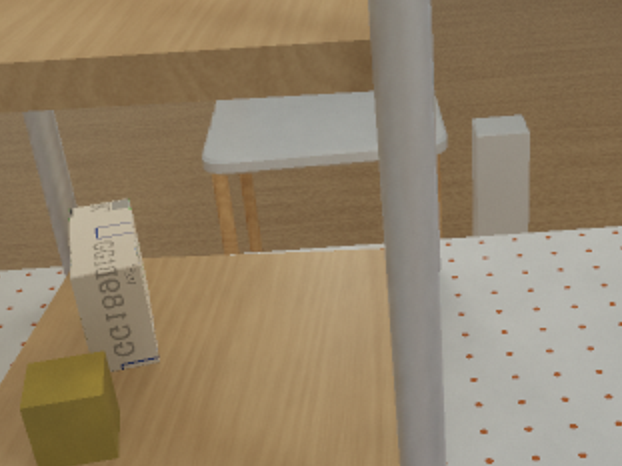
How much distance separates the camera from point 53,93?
35.2 centimetres

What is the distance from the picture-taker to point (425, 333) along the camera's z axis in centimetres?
37.3

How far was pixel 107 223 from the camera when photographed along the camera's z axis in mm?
608

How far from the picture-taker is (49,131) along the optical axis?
66.2 centimetres

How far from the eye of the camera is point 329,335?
1.951 ft

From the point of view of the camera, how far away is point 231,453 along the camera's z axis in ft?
1.655
